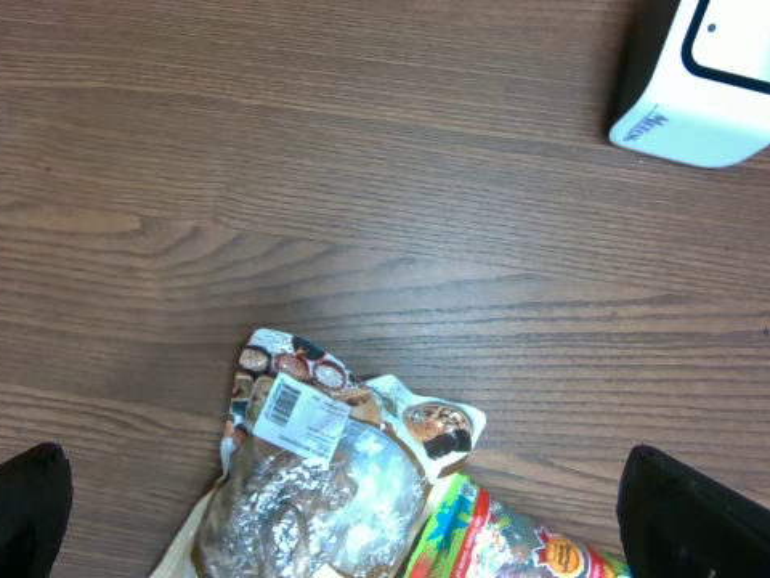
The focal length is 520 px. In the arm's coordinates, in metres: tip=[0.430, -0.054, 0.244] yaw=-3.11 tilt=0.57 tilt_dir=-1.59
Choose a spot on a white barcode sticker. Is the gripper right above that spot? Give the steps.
White barcode sticker: at (300, 423)
Where the gripper would land: (325, 387)
Error right in the image ≈ -0.014 m
Error up in the image ≈ -0.022 m
Image right, in the arm's axes = (cos(yaw), sin(yaw)) = (cos(-3.11), sin(-3.11)) = (-1.000, -0.032)
Image up, in the arm's axes = (-sin(yaw), cos(yaw)) = (0.032, -1.000)
Move = error right · image right + error up · image up = -0.014 · (-1.000, -0.032) + (-0.022) · (0.032, -1.000) = (0.013, 0.022) m
Target = tip + move = (0.430, -0.054) + (0.013, 0.022) = (0.443, -0.032) m
Length of the move = √(0.013² + 0.022²) = 0.026 m
Lined up (within 0.02 m)? 0.026 ≥ 0.02, so no
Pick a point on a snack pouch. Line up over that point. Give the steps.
Snack pouch: at (347, 448)
Where the gripper would land: (325, 387)
Error right in the image ≈ 0.014 m
Error up in the image ≈ -0.035 m
Image right, in the arm's axes = (cos(yaw), sin(yaw)) = (cos(-3.11), sin(-3.11)) = (-1.000, -0.032)
Image up, in the arm's axes = (-sin(yaw), cos(yaw)) = (0.032, -1.000)
Move = error right · image right + error up · image up = 0.014 · (-1.000, -0.032) + (-0.035) · (0.032, -1.000) = (-0.015, 0.035) m
Target = tip + move = (0.430, -0.054) + (-0.015, 0.035) = (0.415, -0.019) m
Length of the move = √((-0.015)² + 0.035²) = 0.038 m
Lined up already (within 0.02 m)? 0.038 ≥ 0.02, so no
